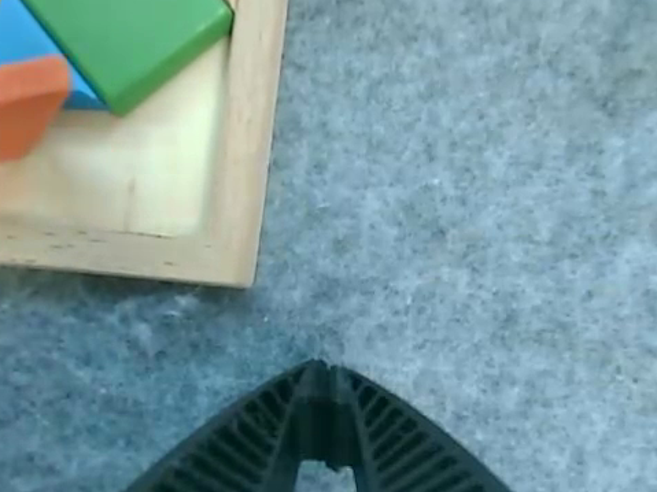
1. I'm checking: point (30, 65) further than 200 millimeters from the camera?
No
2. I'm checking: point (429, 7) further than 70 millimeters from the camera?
Yes
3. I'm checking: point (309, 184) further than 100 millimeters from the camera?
Yes
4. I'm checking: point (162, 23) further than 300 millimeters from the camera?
No
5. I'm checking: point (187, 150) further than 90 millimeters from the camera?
Yes
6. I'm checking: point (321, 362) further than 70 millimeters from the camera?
Yes
